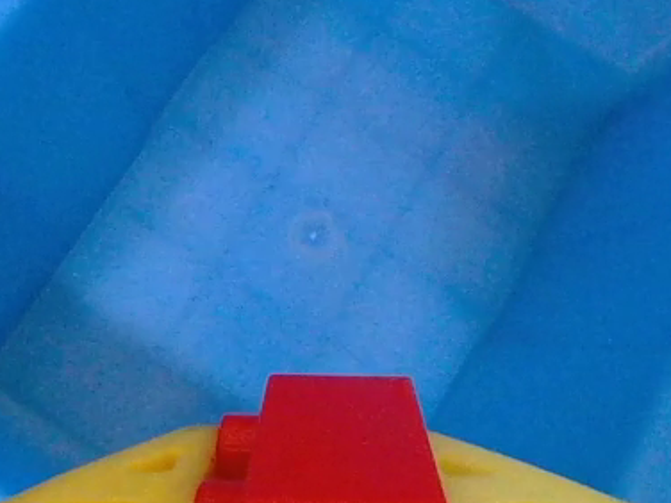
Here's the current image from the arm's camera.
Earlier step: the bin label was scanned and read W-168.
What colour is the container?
Blue
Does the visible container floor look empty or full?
Empty
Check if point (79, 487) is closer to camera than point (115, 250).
yes
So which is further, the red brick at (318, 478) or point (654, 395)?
point (654, 395)
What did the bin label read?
The bin label read W-168.
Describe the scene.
The camera looks down into a blue container with sloping sides and a faint grid on its floor. At the bottom edge, a red toy brick with round studs sits in front of a curved yellow part, which is probably the gripper.
